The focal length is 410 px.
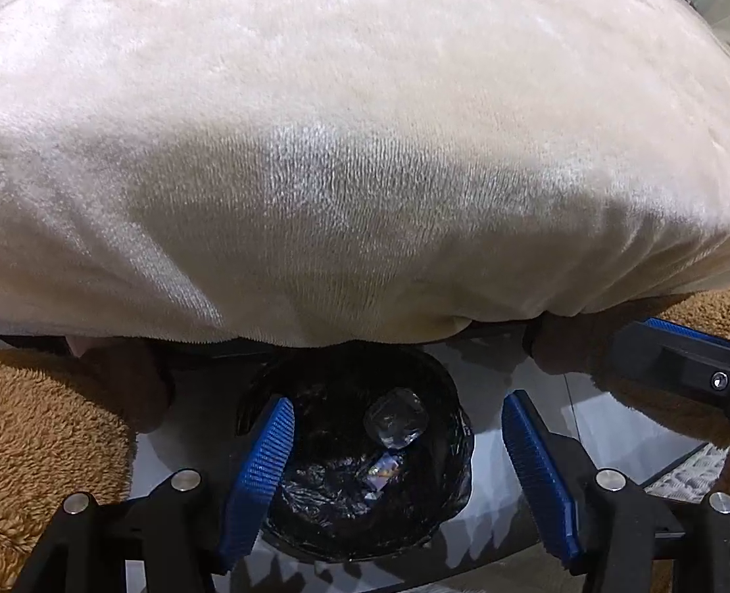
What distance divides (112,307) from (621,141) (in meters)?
0.238

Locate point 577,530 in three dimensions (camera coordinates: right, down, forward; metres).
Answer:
(0.040, 0.045, 0.061)

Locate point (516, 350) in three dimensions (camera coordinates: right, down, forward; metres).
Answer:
(0.247, 0.089, 0.629)

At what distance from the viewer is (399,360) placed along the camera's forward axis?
19.84 inches

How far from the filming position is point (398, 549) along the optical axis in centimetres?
33.7

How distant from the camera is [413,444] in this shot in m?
0.489

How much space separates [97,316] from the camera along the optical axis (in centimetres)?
14.9

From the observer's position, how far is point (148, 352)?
0.366 m

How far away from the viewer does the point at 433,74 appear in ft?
0.411

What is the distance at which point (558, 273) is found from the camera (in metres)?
0.205

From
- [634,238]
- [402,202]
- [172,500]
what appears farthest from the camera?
[634,238]

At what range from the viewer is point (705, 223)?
191 mm

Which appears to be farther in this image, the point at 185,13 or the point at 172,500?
the point at 185,13

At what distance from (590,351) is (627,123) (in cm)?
32.8

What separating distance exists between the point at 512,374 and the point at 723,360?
55.6 cm

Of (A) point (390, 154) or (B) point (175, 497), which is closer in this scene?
(B) point (175, 497)

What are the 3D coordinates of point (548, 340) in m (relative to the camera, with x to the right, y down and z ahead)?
(0.248, 0.059, 0.509)

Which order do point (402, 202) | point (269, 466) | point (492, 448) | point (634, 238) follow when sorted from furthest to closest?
point (492, 448)
point (634, 238)
point (402, 202)
point (269, 466)

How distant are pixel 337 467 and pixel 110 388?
12.13 inches

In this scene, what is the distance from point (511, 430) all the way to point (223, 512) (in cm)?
8.0

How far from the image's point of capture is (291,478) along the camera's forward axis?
0.468 m

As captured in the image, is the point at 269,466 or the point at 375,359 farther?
the point at 375,359

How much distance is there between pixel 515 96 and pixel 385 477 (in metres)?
0.464
